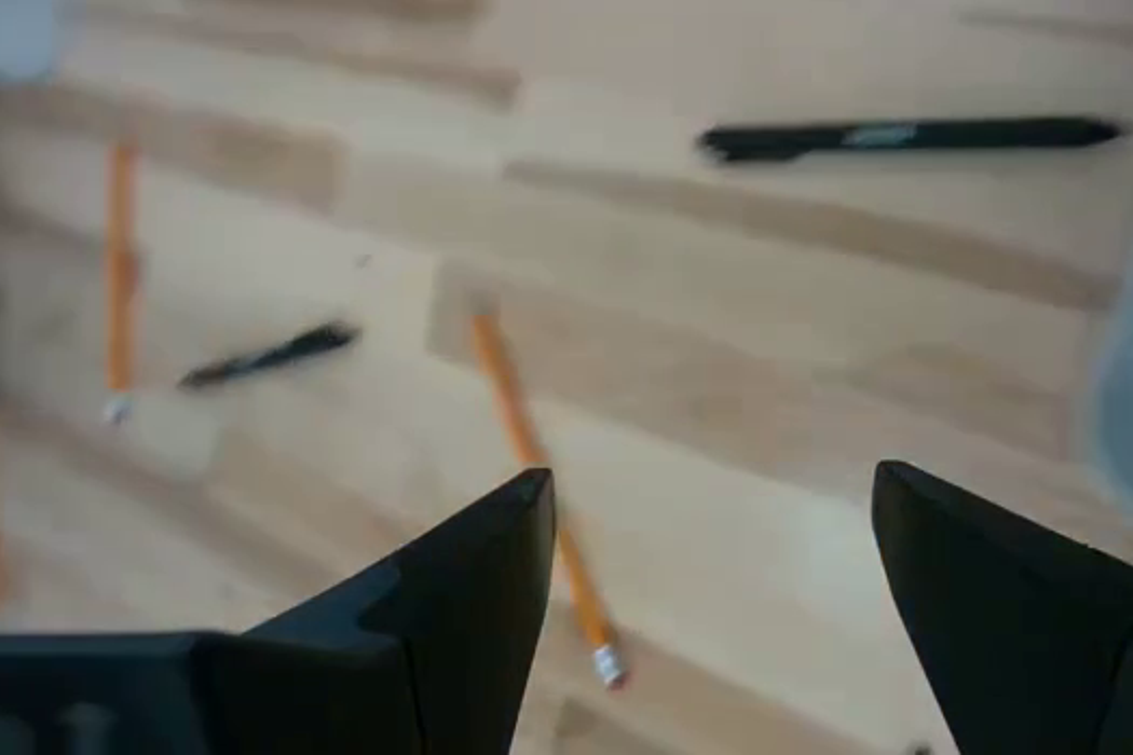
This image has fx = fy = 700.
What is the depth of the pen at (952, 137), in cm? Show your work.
Real size ~ 14.2 cm
Endpoints: (698, 146), (1123, 131)
Apparent size = sqrt((1123 - 698)**2 + (146 - 131)**2) = 425 px
Depth = focal length * real size / apparent size = 700 * 14.2 / 425 = 23.4 cm
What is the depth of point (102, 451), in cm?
46.8
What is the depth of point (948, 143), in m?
0.24
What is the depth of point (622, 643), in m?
0.31
